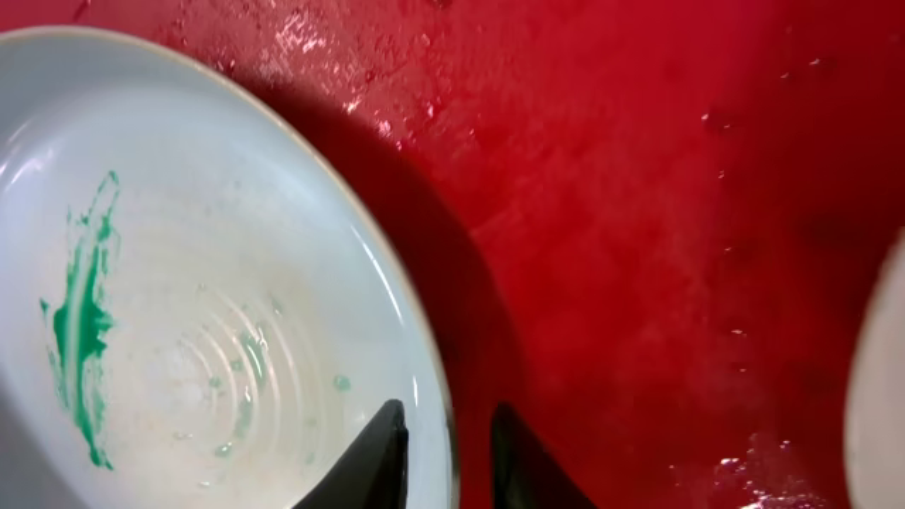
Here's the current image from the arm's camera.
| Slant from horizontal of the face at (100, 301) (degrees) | 1 |
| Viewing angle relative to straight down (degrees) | 19 |
